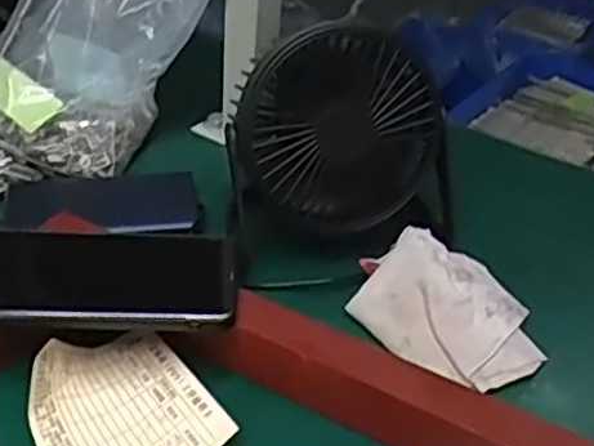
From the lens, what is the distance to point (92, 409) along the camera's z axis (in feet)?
1.39

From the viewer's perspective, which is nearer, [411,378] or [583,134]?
[411,378]

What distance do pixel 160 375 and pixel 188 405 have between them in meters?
0.03

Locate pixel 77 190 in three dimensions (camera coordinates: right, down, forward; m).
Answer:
(-0.157, -0.024, 0.589)

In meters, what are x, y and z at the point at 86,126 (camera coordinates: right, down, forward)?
(-0.153, -0.070, 0.599)

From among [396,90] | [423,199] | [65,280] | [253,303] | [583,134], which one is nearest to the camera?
[253,303]

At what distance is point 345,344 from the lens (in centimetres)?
42.3

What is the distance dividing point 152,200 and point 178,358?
165mm

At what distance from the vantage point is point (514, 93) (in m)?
1.64

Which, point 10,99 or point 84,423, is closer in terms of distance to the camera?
point 84,423

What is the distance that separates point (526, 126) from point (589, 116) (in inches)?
5.50

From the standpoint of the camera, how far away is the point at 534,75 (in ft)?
5.61

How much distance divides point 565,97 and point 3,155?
128.9 centimetres

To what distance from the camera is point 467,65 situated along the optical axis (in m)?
2.25

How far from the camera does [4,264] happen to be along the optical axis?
2.935 feet

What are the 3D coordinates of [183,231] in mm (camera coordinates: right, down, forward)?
(-73, 5, 527)

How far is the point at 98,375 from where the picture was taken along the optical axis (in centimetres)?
44.6

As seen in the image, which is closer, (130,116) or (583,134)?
(130,116)

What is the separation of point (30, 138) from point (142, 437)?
0.863 ft

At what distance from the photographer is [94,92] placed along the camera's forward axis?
24.52 inches

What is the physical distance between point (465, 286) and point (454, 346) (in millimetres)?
43

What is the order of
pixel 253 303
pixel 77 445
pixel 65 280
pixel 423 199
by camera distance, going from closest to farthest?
pixel 77 445 < pixel 253 303 < pixel 423 199 < pixel 65 280

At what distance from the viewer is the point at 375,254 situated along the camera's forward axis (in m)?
0.53
